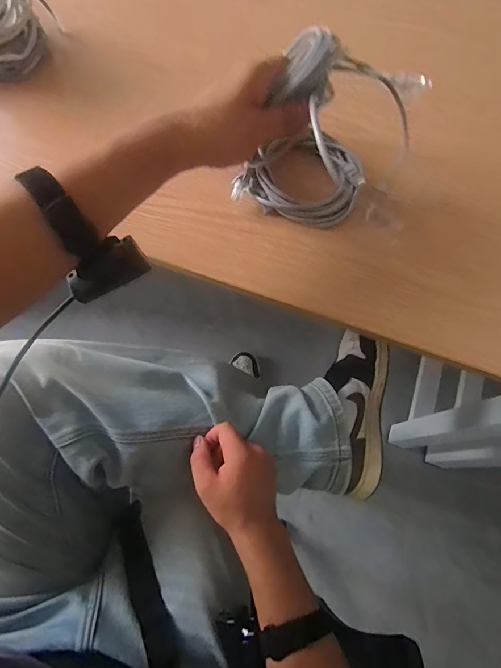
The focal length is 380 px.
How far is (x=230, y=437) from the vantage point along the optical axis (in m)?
0.432

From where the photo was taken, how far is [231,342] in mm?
1173

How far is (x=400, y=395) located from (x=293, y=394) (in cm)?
56.4

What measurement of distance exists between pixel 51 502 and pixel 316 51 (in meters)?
0.517

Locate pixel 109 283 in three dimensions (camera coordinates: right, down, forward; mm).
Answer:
(-125, -45, 336)

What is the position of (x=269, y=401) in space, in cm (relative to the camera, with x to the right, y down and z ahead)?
(2.6, 9.0, 51.0)

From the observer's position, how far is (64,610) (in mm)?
411

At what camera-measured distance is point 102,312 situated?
1.110 m

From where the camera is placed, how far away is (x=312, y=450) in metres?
0.496

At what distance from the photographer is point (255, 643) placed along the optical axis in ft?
1.239

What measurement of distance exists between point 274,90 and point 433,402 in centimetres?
80.0

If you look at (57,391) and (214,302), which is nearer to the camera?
(57,391)

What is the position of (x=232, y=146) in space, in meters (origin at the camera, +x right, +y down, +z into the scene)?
(-0.015, -0.159, 0.324)

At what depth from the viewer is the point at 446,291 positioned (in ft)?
1.303

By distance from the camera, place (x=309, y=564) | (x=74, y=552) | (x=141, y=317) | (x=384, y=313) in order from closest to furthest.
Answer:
(x=384, y=313) < (x=74, y=552) < (x=309, y=564) < (x=141, y=317)

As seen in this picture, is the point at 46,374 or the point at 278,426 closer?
the point at 46,374

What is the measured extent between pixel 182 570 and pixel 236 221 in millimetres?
415

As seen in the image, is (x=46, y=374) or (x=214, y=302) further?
(x=214, y=302)

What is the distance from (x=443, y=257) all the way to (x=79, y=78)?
21.09 inches

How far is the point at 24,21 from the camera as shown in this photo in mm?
434

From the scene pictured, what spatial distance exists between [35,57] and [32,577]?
619 mm

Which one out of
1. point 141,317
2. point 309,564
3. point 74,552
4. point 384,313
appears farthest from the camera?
point 141,317

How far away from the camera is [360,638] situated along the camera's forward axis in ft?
1.645
